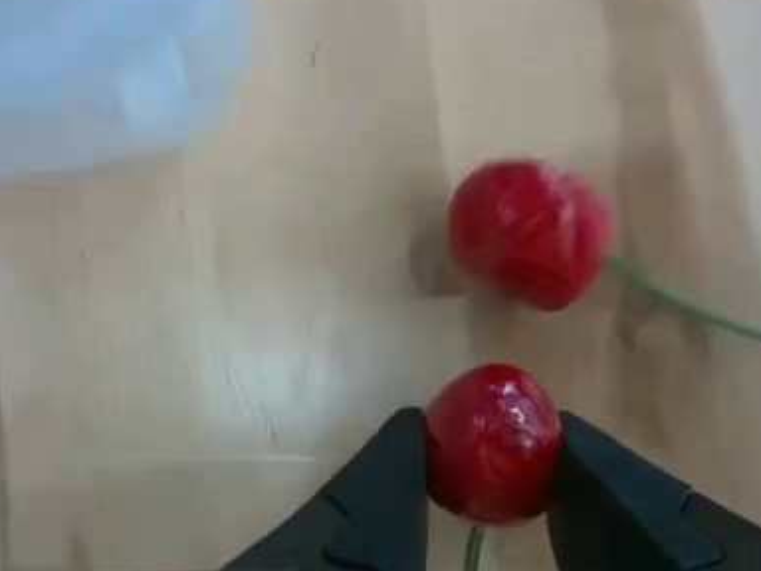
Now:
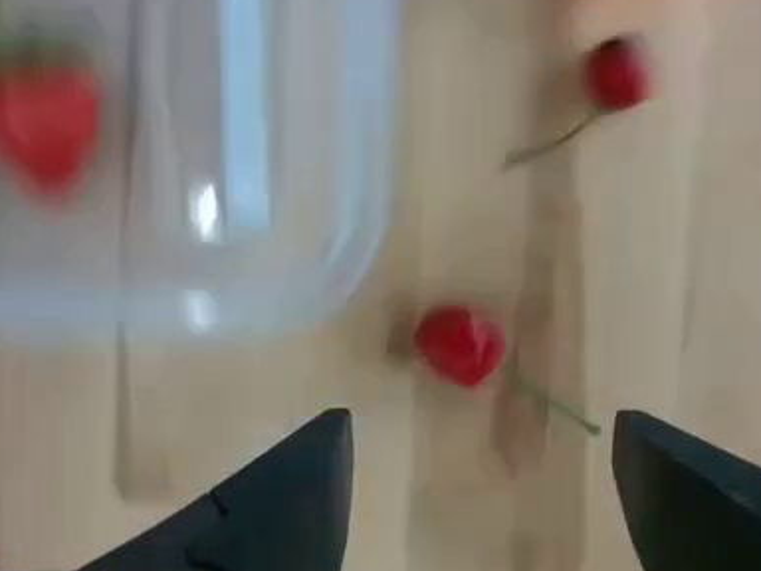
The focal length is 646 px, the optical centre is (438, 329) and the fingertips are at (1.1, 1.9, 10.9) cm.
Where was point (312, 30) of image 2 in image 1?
out of view
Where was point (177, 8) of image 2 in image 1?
out of view
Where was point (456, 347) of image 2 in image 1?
[524, 227]
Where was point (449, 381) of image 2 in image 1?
[524, 303]
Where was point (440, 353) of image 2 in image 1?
[500, 249]
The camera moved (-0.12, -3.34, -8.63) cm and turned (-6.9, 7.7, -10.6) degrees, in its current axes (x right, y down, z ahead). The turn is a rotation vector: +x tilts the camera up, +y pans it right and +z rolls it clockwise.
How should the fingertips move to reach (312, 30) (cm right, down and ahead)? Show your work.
Same point in image 1: out of view, so can't triangulate
Estimated depth ≈ 19.6 cm
Right of the camera = (x - centre x) * depth / focal length = (312 - 438) * 19.6 / 646 = -3.8 cm
Down from the camera = (y - centre y) * depth / focal length = (30 - 329) * 19.6 / 646 = -9.1 cm
Offset = (right, down, depth) - fingertips = (-3.8, -9.1, 19.6) - (1.1, 1.9, 10.9) = (-4.9, -11.0, 8.7) cm
Is that point where the fingertips would close? no
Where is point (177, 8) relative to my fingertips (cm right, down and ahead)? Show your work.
Same point in image 1: out of view, so can't triangulate
Estimated depth ≈ 18.7 cm
Right of the camera ≈ -7.7 cm
Down from the camera ≈ -9.4 cm
Offset = (right, down, depth) - fingertips = (-7.7, -9.4, 18.7) - (1.1, 1.9, 10.9) = (-8.8, -11.3, 7.8) cm
Is that point where the fingertips would close? no
